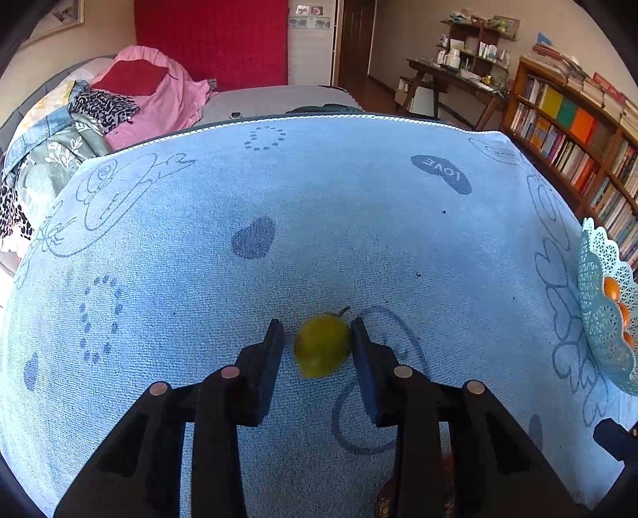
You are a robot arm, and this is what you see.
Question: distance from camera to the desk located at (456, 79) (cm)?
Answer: About 115.5 centimetres.

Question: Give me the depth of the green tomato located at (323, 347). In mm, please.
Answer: About 107 millimetres.

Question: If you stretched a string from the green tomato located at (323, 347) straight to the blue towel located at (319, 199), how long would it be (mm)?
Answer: About 122 millimetres.

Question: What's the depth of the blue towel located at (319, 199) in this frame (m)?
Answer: About 0.191 metres.

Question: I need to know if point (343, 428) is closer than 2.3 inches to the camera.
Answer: No.

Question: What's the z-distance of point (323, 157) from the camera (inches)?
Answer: About 9.2 inches.

